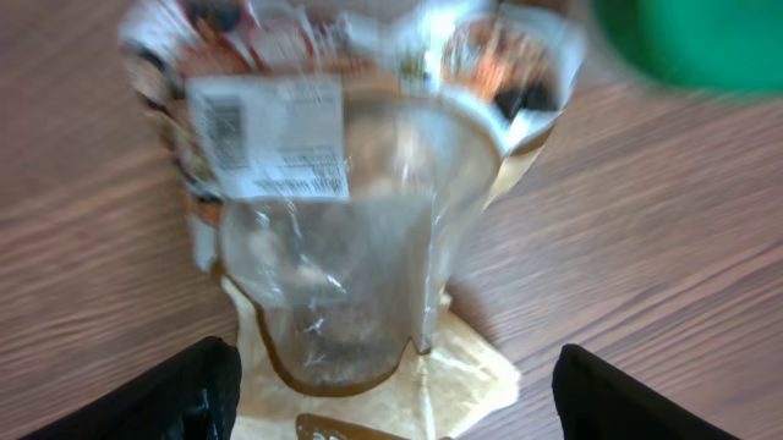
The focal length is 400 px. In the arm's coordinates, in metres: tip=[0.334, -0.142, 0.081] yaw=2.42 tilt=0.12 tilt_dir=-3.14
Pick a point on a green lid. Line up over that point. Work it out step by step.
Green lid: pixel (700, 43)
Going straight down, the gripper lands at: (376, 252)
Error right in the image ≈ 0.065 m
Error up in the image ≈ 0.072 m
Image right, in the arm's axes = (cos(yaw), sin(yaw)) = (cos(2.42), sin(2.42)) = (-0.751, 0.661)
Image up, in the arm's axes = (-sin(yaw), cos(yaw)) = (-0.661, -0.751)
Move = error right × image right + error up × image up = 0.065 × (-0.751, 0.661) + 0.072 × (-0.661, -0.751) = (-0.096, -0.011) m
New position = tip + move = (0.334, -0.142) + (-0.096, -0.011) = (0.238, -0.153) m
Distance to move = √((-0.096)² + (-0.011)²) = 0.097 m
Lined up already (within 0.02 m)? 0.097 ≥ 0.02, so no
